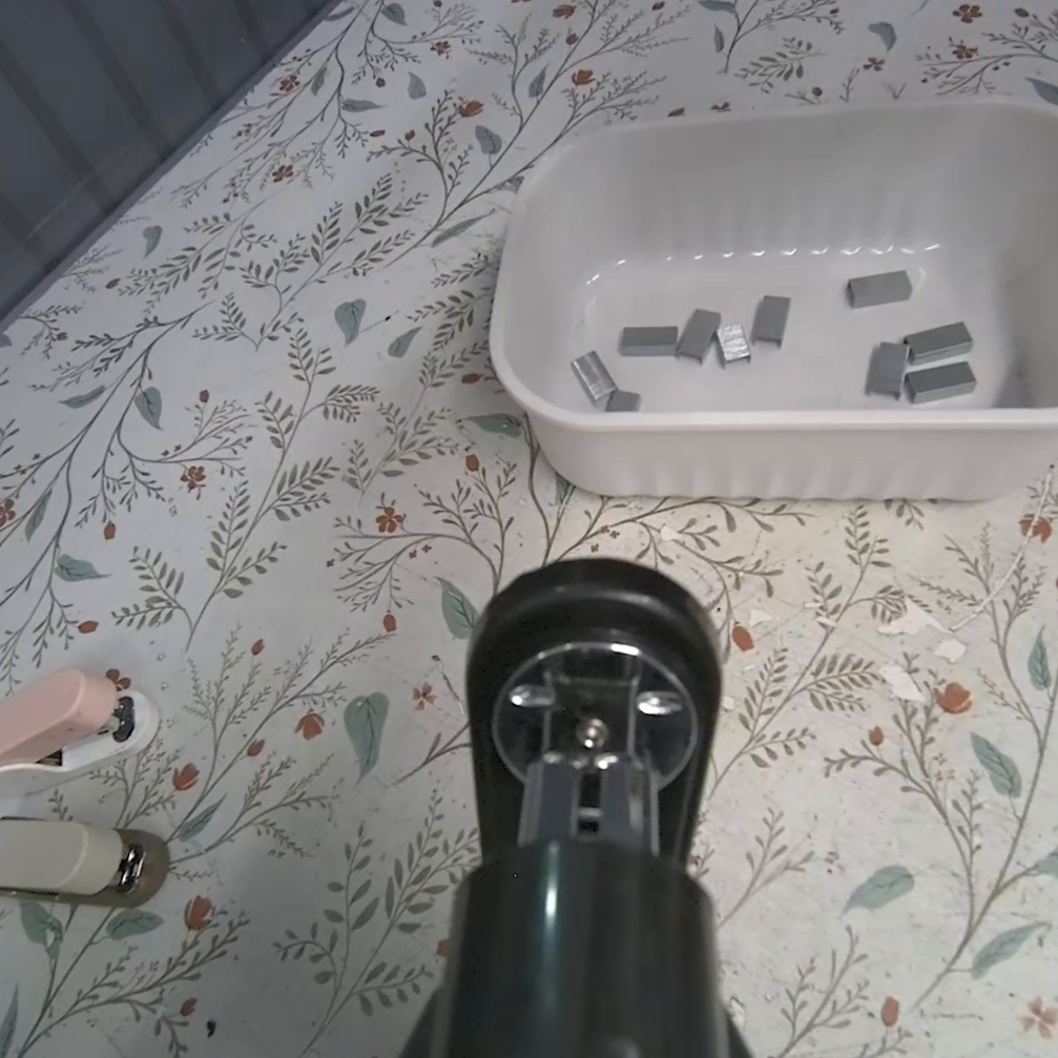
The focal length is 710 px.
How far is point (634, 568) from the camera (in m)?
0.100
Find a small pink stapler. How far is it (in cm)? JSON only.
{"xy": [70, 723], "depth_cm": 27.6}
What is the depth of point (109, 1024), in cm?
26.3
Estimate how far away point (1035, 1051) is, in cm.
22.1
